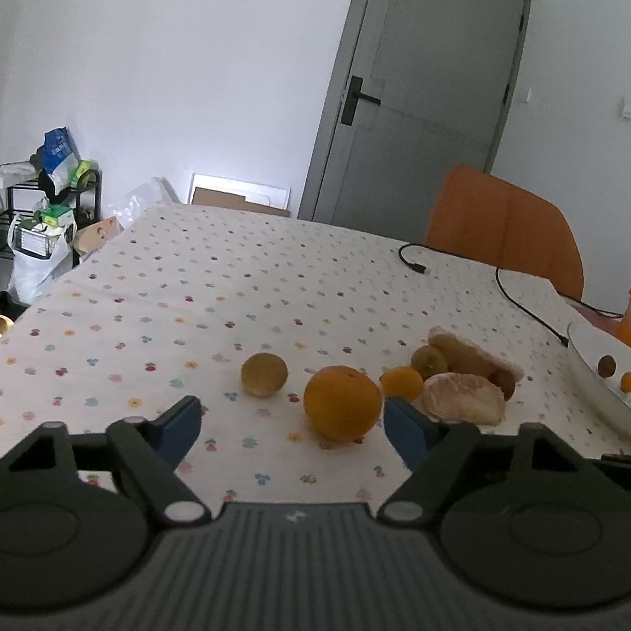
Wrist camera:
Operator: Distance between the orange at (342, 400) and the small fruit at (263, 373) please
Give it in millimeters. Answer in a sentence.
Robot: Measured in 3D, the distance from the orange at (342, 400) to the small fruit at (263, 373) is 50 mm.
Operator: will need to grip the small fruit at (263, 373), how wide is it
Give it in millimeters. Answer in a sentence.
Robot: A grasp on the small fruit at (263, 373) requires a jaw opening of about 28 mm.
Operator: gripper aperture needed for the orange at (342, 400)? Give it in millimeters. Answer in a sentence.
Robot: Side to side, the width of the orange at (342, 400) is about 43 mm.
Operator: How far into the scene is the small fruit at (263, 373), counting from the camera? Give it in millimeters. Answer in a sentence.
Robot: The small fruit at (263, 373) appears at a camera distance of 213 mm.
